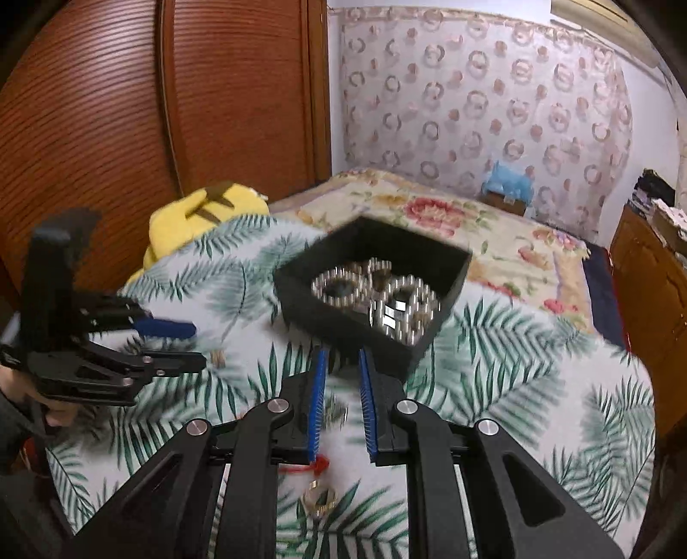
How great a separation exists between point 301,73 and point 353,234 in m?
1.190

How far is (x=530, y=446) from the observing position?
134 millimetres

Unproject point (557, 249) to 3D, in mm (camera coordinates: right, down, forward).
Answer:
(936, -176, 857)

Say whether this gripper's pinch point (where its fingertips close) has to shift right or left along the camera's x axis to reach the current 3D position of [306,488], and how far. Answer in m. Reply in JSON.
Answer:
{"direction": "left", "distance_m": 0.024}

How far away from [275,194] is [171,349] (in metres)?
1.078

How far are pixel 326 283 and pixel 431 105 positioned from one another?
197.3cm

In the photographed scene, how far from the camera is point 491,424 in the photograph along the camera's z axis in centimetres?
6.4

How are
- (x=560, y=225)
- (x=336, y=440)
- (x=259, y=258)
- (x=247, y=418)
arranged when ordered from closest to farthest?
(x=247, y=418) < (x=336, y=440) < (x=259, y=258) < (x=560, y=225)

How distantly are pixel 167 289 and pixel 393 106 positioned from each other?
81.64 inches

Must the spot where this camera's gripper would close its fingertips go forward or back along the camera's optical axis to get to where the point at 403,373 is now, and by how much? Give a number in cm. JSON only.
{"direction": "forward", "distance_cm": 4.3}

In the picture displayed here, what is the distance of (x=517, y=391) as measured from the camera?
172mm

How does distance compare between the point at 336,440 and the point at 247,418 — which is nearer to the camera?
the point at 247,418

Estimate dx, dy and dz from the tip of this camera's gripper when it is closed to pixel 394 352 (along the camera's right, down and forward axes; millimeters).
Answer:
(32, 3, 34)

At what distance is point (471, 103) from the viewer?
1353mm

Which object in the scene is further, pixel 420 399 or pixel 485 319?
pixel 485 319

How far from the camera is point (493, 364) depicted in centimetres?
19.4

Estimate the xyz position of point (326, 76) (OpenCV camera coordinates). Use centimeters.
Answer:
(-12.8, -172.0, 161.7)

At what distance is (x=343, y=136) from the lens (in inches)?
80.97

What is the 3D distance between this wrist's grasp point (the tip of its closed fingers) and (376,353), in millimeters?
54

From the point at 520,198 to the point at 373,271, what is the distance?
5.852 feet

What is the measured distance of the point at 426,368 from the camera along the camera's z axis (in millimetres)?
199

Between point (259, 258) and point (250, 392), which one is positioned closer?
point (250, 392)

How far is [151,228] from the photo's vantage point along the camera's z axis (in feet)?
1.682

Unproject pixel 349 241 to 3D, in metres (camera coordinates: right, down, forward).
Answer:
(0.007, -0.052, 0.278)

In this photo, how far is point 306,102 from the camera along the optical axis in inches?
41.41

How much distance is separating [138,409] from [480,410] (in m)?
0.285

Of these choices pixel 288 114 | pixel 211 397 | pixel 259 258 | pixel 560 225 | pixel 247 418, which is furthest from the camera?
pixel 560 225
